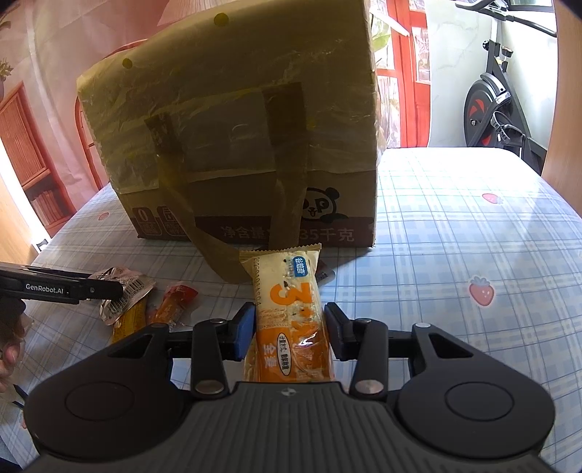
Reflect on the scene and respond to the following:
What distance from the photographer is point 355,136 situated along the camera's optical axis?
0.176m

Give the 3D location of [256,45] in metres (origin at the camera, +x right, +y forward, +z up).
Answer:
(-0.020, 0.144, 0.129)

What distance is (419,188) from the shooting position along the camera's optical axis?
30.7 centimetres

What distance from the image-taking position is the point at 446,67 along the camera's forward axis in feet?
3.626

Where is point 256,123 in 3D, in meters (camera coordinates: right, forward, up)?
(-0.022, 0.184, 0.087)

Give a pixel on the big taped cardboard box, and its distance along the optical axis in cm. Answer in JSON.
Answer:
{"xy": [232, 138], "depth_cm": 19.6}

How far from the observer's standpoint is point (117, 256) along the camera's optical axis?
0.312 meters

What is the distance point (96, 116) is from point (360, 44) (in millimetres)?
253

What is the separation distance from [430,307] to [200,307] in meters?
0.192

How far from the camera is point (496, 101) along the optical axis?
0.765 m

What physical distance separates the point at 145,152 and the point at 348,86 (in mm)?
188

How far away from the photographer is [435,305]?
0.603 feet

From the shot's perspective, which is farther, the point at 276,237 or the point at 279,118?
the point at 276,237

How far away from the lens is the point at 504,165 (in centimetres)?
32.5

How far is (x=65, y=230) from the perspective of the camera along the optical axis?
421mm

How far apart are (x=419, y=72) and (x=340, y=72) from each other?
54.7 cm

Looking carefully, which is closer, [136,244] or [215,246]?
[215,246]

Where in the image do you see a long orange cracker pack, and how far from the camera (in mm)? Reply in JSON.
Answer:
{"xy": [287, 309], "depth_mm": 130}

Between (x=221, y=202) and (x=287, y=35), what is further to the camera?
(x=221, y=202)
